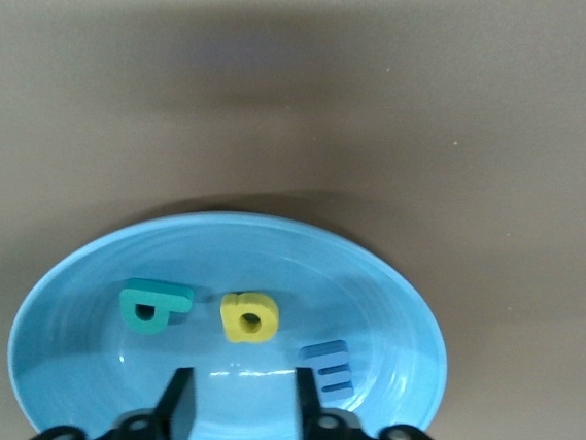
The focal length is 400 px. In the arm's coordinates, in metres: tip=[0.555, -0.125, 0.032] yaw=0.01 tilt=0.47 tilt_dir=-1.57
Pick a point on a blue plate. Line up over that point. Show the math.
Blue plate: at (83, 370)
Going straight down, the gripper lands at: (246, 346)
Offset right in the image ≈ -0.079 m
Offset up in the image ≈ -0.015 m
Image right, in the arm's axes = (cos(yaw), sin(yaw)) = (cos(0.01), sin(0.01)) = (1.000, 0.010)
Image up, in the arm's axes = (-sin(yaw), cos(yaw)) = (-0.010, 1.000)
Move = offset right × image right + offset up × image up = -0.079 × (1.000, 0.010) + (-0.015) × (-0.010, 1.000) = (-0.079, -0.016) m
Target = tip + move = (0.555, -0.125) + (-0.079, -0.016) = (0.476, -0.141) m
Distance to move = √((-0.079)² + (-0.016)²) = 0.081 m
Lined up already (within 0.02 m)? 0.081 ≥ 0.02, so no
